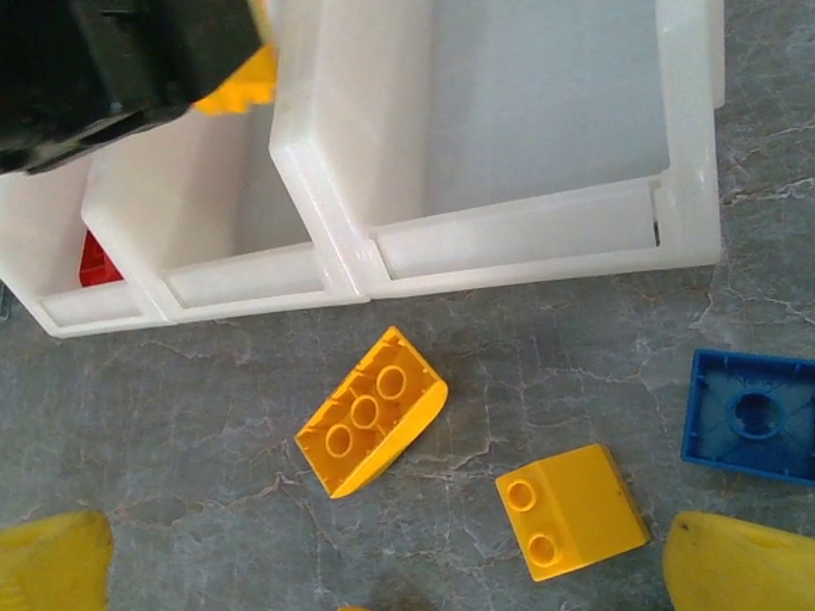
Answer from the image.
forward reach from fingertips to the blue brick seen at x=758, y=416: 54 mm
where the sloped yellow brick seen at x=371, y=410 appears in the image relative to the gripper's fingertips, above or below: above
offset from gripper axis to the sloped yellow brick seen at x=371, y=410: 7 mm left and 50 mm down
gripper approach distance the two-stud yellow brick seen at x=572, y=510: 53 mm
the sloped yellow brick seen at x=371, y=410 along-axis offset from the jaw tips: 113 mm
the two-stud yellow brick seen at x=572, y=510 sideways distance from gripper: 54 mm right
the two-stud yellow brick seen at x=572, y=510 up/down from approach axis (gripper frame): 45 mm down
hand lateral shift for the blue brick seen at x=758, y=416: 100 mm right
